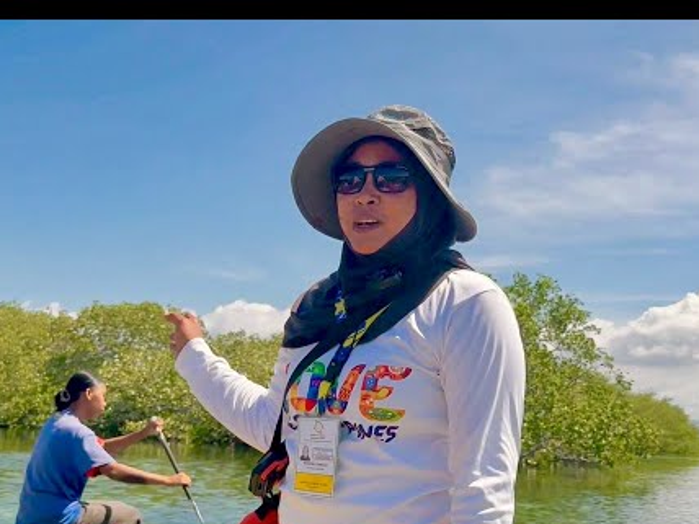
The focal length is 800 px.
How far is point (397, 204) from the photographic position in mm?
1350

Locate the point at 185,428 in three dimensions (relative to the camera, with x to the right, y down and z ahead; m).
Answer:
(-5.94, 6.04, 28.90)

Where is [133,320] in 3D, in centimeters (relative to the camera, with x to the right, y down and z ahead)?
(-903, 247, 3367)

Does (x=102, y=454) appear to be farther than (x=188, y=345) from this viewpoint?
Yes

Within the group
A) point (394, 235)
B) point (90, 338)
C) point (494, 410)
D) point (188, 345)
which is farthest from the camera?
point (90, 338)

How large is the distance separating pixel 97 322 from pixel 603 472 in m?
21.3

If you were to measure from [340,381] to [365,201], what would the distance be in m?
0.31

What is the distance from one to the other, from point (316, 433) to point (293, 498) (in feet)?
0.42

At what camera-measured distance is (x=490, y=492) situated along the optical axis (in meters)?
1.08

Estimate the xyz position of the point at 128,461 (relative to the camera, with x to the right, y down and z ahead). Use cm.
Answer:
(-676, 609, 2438)

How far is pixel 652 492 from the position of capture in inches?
937

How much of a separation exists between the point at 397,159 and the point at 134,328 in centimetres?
3348

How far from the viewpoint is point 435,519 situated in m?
1.17

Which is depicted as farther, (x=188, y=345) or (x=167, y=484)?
(x=167, y=484)

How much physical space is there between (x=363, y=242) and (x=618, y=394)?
2566 centimetres

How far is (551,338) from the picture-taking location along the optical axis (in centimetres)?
2335

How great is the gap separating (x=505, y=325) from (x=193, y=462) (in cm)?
2495

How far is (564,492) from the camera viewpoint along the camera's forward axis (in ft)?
69.3

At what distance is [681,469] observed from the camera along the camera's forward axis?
3758cm

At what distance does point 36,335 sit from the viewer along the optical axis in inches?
1416

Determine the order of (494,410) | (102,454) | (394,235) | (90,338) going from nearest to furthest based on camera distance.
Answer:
(494,410) → (394,235) → (102,454) → (90,338)

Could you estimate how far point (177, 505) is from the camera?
15.7 metres

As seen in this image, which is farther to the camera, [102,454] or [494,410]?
[102,454]
